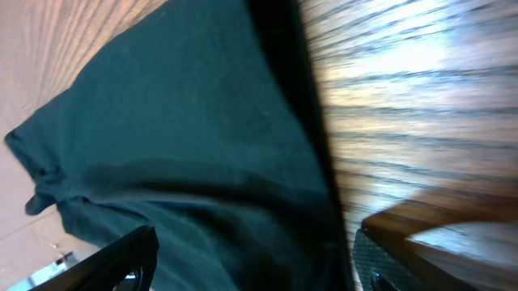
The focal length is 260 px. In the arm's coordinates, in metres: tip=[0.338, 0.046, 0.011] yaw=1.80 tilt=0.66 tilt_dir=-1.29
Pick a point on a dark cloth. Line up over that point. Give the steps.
Dark cloth: pixel (167, 148)
Going straight down, the gripper lands at: (290, 206)
Gap right in the picture ≈ -0.089 m
Gap up in the picture ≈ -0.001 m
Picture right, in the arm's axes = (cos(yaw), sin(yaw)) = (cos(1.80), sin(1.80)) = (-0.227, 0.974)
Picture up, in the arm's axes = (-sin(yaw), cos(yaw)) = (-0.974, -0.227)
Move = gap right × picture right + gap up × picture up = -0.089 × (-0.227, 0.974) + (-0.001) × (-0.974, -0.227) = (0.021, -0.086) m
Target = tip + move = (0.338, 0.046) + (0.021, -0.086) = (0.359, -0.040) m
Distance to move = √(0.021² + (-0.086)²) = 0.089 m
Lined up already (within 0.02 m)? 0.089 ≥ 0.02, so no
